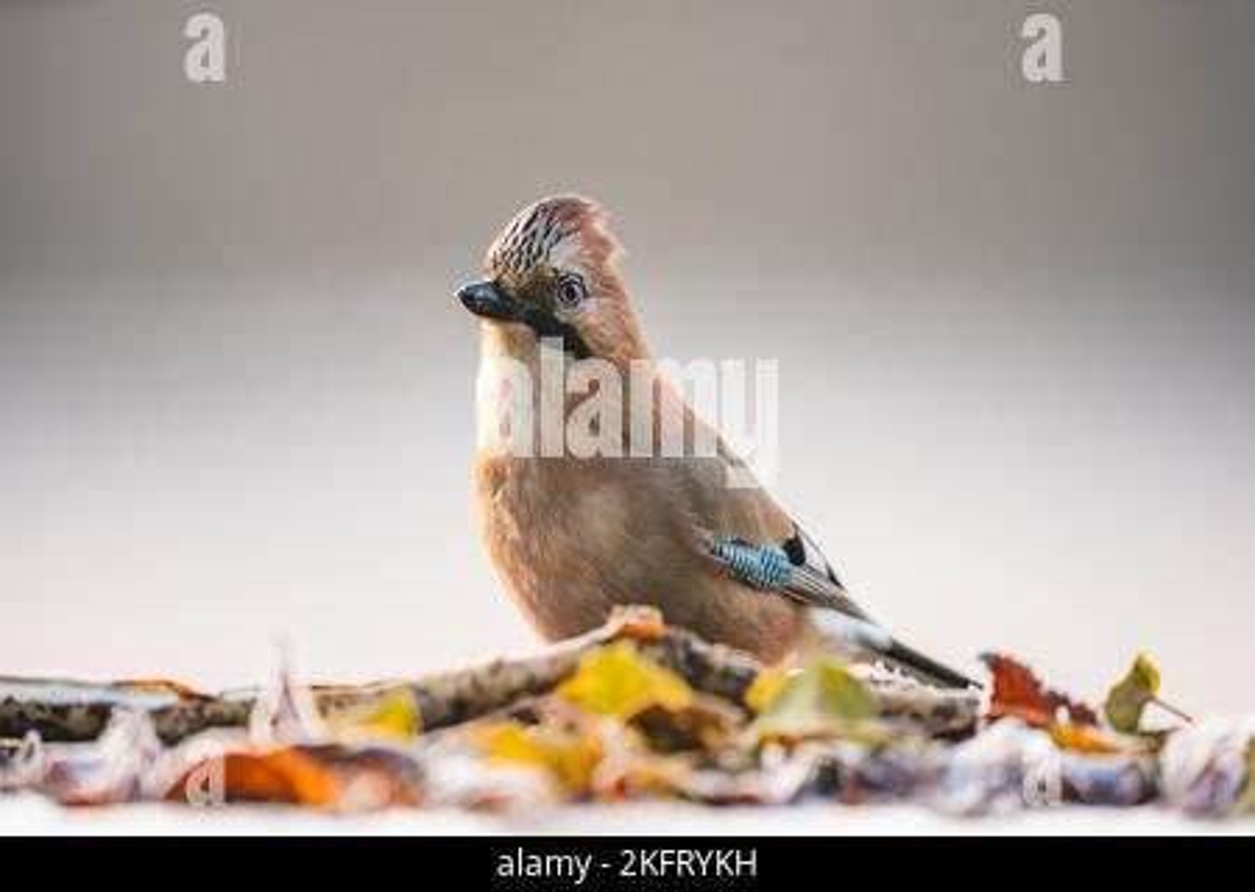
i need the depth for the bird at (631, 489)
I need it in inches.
42.1
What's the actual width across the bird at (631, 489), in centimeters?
10.8
